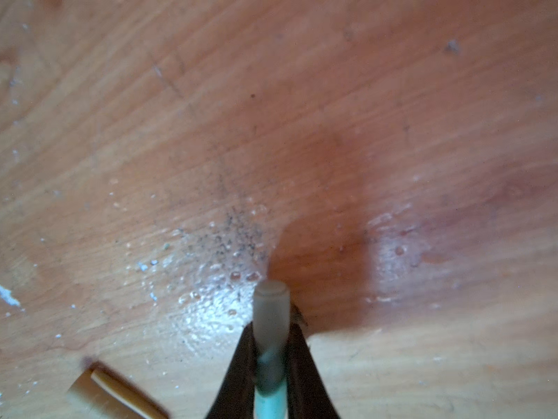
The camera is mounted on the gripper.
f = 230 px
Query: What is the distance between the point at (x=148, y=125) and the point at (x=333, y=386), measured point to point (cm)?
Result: About 13 centimeters
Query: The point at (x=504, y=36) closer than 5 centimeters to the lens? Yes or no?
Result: No
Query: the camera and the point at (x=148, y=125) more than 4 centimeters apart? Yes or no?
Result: Yes
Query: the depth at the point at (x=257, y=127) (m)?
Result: About 0.08 meters
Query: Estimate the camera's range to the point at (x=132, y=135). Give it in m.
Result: About 0.08 meters
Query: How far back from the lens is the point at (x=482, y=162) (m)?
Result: About 0.07 meters
